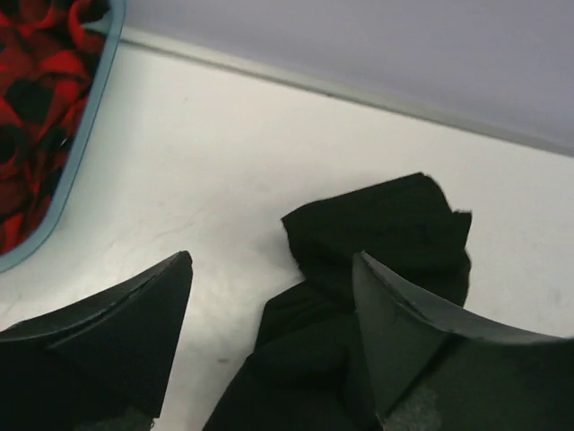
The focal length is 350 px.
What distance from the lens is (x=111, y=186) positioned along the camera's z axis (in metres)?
0.382

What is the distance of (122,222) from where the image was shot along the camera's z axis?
0.374 metres

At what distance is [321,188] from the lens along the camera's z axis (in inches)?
17.85

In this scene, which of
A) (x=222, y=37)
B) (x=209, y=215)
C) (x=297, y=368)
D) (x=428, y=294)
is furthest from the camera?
(x=222, y=37)

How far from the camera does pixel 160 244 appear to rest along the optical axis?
0.377m

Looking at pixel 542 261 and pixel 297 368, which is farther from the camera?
pixel 542 261

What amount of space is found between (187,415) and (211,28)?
0.450 metres

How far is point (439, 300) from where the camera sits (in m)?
0.091

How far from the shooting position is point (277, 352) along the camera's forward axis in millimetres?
294

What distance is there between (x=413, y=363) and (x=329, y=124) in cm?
44.1

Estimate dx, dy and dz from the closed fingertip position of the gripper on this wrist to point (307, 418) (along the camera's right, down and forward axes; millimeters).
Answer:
(23, 141, 130)

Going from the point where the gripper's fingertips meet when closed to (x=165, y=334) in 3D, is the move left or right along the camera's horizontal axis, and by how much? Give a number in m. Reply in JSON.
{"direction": "left", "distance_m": 0.035}

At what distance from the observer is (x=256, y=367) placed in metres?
0.286

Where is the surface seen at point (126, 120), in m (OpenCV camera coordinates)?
(-0.186, -0.115, 0.409)

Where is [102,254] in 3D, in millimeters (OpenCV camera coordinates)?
(-187, 36, 359)

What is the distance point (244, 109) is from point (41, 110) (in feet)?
0.728

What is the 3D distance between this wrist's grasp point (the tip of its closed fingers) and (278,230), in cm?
27.1

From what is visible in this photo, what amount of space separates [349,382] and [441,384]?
0.248 m

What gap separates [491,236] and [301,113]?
0.325 m

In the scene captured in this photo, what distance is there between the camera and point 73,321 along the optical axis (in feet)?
0.249

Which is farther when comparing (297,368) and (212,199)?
(212,199)

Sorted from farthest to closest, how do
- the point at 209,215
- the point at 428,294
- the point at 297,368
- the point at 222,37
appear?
1. the point at 222,37
2. the point at 209,215
3. the point at 297,368
4. the point at 428,294

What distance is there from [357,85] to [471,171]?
0.715 feet

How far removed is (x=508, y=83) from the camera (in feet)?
1.660

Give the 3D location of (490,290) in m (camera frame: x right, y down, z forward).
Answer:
(0.281, 0.097, 0.479)

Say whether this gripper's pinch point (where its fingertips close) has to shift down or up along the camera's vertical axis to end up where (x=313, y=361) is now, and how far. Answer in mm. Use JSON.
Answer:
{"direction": "down", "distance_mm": 100}
